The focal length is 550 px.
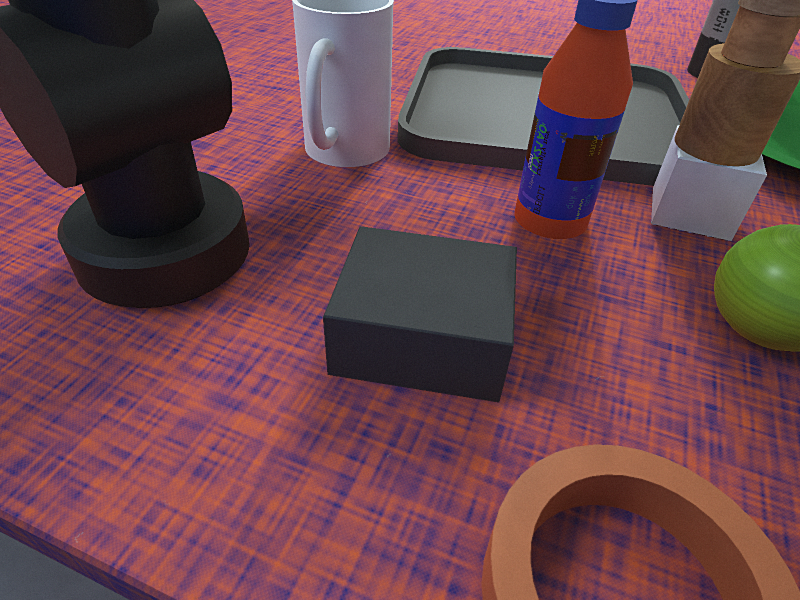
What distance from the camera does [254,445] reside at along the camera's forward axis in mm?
246

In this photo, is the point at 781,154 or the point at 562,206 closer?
the point at 562,206

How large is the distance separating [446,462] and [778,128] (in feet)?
1.551

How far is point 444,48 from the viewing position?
59.0 centimetres

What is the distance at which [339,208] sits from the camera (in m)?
0.388

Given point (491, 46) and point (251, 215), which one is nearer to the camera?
point (251, 215)

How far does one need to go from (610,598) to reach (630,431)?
0.079 m

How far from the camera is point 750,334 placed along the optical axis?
287 millimetres

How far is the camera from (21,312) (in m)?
0.302

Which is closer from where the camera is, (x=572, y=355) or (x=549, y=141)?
(x=572, y=355)

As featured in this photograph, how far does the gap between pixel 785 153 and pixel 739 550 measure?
0.401 m

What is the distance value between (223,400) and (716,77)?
328 millimetres

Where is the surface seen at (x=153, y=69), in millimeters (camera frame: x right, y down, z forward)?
(-110, -102, 246)

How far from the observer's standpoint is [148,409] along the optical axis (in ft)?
0.846

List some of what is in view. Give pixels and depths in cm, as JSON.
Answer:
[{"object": "block", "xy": [704, 194], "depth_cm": 36.1}, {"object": "bottle", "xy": [576, 121], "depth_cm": 31.6}]

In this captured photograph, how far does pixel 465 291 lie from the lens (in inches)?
10.41

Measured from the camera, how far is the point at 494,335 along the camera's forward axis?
0.243 meters

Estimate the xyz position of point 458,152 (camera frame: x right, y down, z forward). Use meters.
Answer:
(0.046, -0.116, 0.437)
